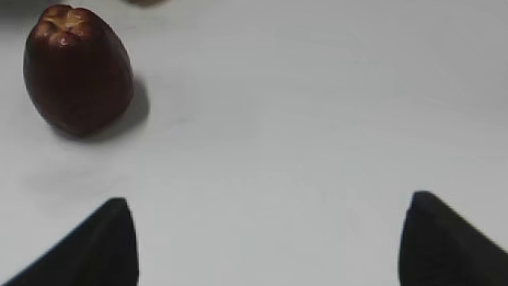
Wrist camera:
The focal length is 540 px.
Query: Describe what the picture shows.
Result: A shiny dark red, apple-like object sits at the upper left of a plain pale surface, with part of another object at the top edge and two dark gripper fingers at the bottom.
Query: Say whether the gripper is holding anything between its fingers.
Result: No, there is nothing between the gripper's fingers.
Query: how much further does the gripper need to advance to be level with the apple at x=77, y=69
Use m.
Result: 0.224 meters
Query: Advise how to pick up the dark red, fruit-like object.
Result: Grip it gently around its widest part so it doesn't slip or get squashed.
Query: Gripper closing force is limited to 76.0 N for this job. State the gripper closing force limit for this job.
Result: 76.0 N
